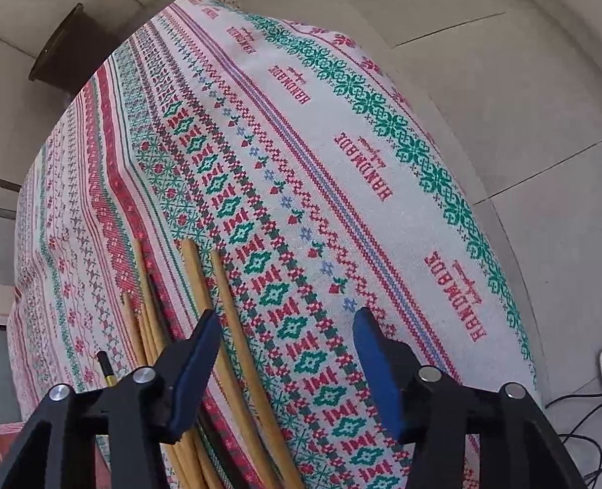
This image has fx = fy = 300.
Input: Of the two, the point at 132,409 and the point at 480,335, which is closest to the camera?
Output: point at 132,409
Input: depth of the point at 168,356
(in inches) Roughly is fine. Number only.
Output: 3
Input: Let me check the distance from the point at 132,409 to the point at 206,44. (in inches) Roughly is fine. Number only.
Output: 9
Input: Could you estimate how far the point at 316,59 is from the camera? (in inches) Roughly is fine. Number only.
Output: 6
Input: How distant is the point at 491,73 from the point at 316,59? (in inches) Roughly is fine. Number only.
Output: 15
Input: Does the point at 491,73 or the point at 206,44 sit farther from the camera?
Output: point at 491,73
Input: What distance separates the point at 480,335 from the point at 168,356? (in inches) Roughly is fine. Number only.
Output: 5
